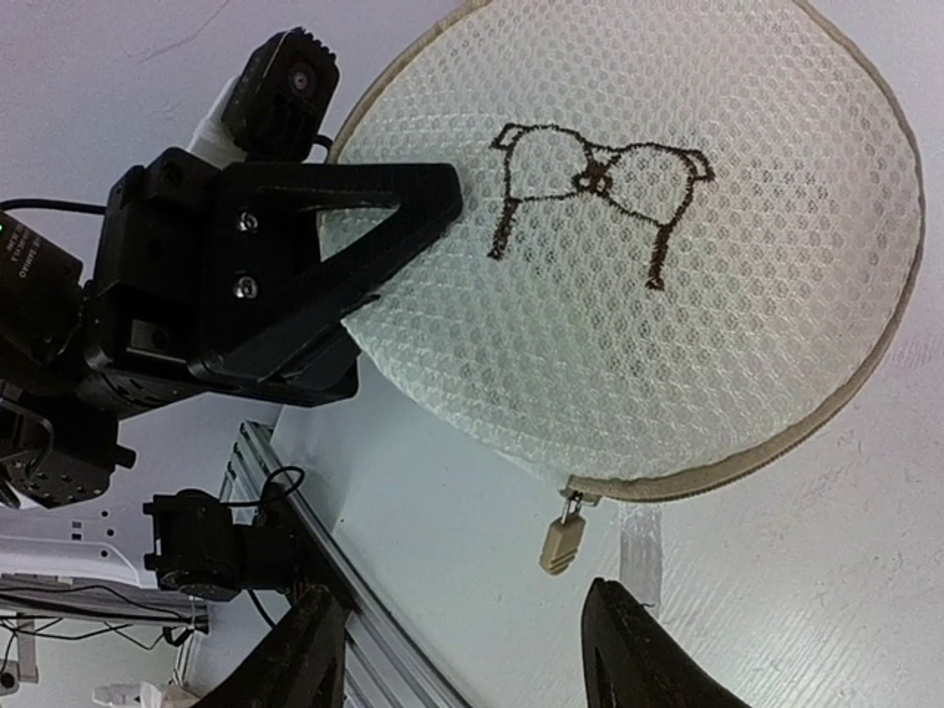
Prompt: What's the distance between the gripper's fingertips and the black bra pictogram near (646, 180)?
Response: 102 mm.

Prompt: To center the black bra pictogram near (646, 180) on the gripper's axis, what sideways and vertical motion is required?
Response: 42 mm to the right and 76 mm up.

